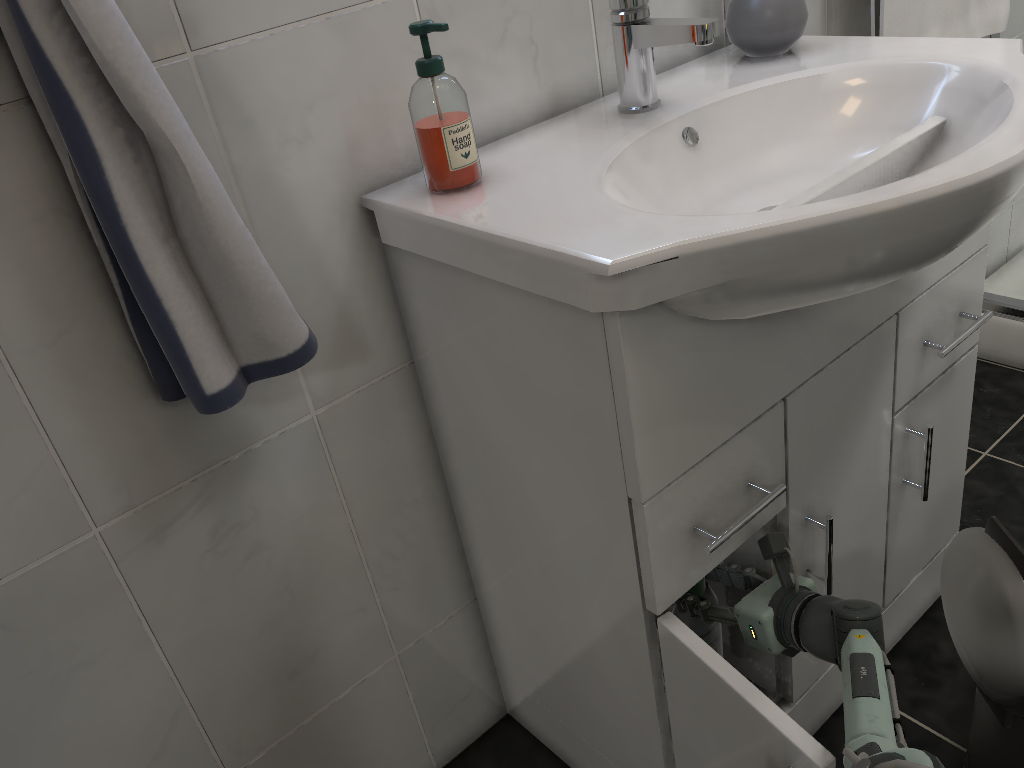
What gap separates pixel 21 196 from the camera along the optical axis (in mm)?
749

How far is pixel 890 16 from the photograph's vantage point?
4.394ft

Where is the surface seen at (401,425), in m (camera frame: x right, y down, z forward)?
(-0.135, 0.051, 1.084)

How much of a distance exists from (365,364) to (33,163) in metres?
0.40

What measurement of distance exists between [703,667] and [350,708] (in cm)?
52.5

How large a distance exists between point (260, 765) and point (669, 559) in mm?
592

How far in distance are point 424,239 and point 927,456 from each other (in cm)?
71.9

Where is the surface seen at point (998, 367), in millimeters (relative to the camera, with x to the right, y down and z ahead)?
(1062, -36, 1943)

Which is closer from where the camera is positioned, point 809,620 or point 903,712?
point 809,620

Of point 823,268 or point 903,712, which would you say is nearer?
point 823,268

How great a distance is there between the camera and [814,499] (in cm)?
105.3

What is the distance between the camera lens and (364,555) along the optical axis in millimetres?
1107

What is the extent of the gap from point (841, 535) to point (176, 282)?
842 mm

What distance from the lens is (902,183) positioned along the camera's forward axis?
0.73 m

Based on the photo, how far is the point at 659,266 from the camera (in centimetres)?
70.7

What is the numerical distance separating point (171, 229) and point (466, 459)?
0.45 m

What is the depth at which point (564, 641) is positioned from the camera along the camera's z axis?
1.10 metres

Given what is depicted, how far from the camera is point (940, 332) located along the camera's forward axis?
1.14 meters

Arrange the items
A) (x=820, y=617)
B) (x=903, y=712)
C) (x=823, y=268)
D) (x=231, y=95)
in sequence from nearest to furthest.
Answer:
1. (x=823, y=268)
2. (x=231, y=95)
3. (x=820, y=617)
4. (x=903, y=712)

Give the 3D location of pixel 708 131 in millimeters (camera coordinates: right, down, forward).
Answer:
(230, -295, 1040)

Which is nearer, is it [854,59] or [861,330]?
[861,330]

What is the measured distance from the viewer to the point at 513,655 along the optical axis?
125.8cm

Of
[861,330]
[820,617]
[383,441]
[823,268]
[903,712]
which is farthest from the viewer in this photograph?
[903,712]
